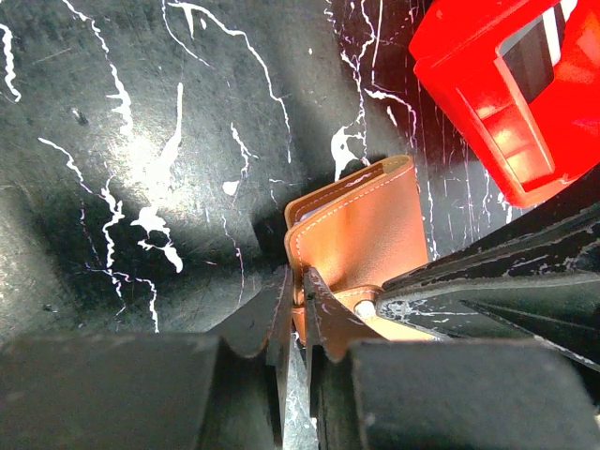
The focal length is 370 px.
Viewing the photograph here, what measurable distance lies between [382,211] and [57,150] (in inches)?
4.82

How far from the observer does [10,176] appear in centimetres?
10.0

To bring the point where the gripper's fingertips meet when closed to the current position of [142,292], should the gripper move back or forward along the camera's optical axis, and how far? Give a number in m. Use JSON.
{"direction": "back", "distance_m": 0.022}

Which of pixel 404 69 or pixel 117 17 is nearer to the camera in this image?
pixel 117 17

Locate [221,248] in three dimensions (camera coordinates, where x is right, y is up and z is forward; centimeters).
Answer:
(-3.1, -0.8, 14.1)

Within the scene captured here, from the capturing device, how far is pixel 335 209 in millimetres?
145

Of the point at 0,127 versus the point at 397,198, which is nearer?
the point at 0,127

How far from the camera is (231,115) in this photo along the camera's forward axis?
0.133 m

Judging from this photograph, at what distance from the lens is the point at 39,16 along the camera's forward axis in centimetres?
9.7

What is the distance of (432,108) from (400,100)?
0.026 meters

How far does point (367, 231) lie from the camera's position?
0.160m

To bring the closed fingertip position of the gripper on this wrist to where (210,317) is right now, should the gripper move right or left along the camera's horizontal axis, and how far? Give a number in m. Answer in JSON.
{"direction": "left", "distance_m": 0.034}

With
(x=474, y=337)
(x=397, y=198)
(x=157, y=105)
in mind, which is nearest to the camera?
(x=157, y=105)

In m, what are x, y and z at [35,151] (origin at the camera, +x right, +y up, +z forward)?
(-0.075, 0.022, 0.102)

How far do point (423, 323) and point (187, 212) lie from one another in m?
0.101

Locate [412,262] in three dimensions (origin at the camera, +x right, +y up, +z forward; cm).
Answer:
(5.6, -1.7, 18.4)

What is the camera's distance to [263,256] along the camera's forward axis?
15.2 centimetres

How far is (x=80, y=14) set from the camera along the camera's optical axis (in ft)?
0.334

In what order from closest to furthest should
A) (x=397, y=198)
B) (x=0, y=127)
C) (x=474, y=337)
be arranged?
1. (x=0, y=127)
2. (x=474, y=337)
3. (x=397, y=198)

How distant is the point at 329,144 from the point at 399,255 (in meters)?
0.064

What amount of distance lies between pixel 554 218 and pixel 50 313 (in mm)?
158

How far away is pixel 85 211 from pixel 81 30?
52 mm

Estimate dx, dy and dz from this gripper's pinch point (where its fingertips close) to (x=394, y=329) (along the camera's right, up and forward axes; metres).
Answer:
(0.046, -0.029, 0.024)

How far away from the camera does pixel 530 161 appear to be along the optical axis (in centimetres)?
18.5

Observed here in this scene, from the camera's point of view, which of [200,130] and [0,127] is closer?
[0,127]

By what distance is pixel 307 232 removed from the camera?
0.139 m

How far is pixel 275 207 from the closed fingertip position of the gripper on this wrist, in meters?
0.029
